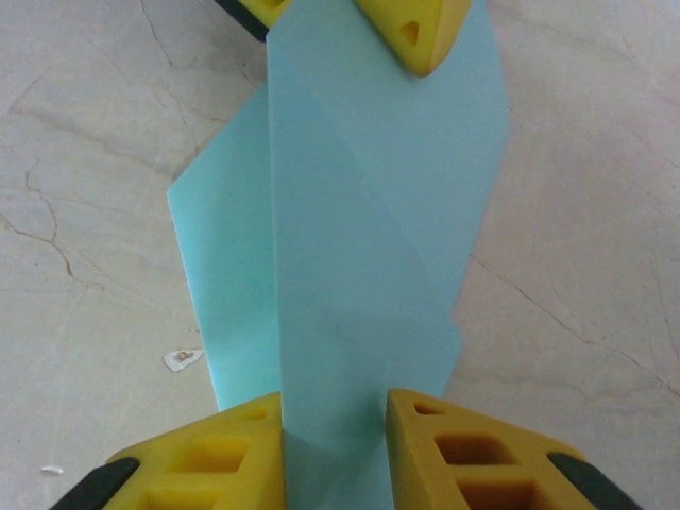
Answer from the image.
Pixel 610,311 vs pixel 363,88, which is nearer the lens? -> Pixel 363,88.
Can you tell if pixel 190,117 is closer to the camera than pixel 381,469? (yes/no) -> No.
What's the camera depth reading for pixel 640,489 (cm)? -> About 12.3 centimeters.
